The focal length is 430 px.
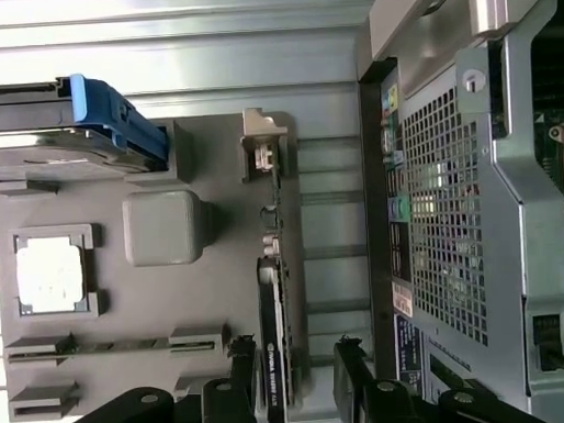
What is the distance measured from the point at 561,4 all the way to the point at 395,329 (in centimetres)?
22.6

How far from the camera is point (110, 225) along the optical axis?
11.89 inches

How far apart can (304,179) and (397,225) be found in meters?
0.075

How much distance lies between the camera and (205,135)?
1.006ft

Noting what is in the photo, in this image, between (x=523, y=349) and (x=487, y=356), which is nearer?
(x=523, y=349)

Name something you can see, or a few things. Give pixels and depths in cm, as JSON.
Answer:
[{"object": "gpu", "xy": [273, 288], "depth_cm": 23.3}]

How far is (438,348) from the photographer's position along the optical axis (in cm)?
27.4

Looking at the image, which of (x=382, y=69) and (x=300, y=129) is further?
(x=300, y=129)

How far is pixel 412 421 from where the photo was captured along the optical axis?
0.286 ft

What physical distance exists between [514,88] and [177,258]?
144 millimetres

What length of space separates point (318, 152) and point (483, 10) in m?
0.167

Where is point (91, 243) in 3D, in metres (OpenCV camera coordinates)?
(-0.131, 0.022, 0.292)

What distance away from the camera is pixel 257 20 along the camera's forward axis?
0.314m

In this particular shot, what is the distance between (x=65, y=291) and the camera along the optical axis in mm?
286

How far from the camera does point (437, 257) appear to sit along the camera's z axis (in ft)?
0.732

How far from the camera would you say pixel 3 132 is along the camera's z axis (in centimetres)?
15.5

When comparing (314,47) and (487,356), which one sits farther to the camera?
(314,47)

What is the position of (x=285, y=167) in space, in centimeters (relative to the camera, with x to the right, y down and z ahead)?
(0.2, -2.7, 26.8)
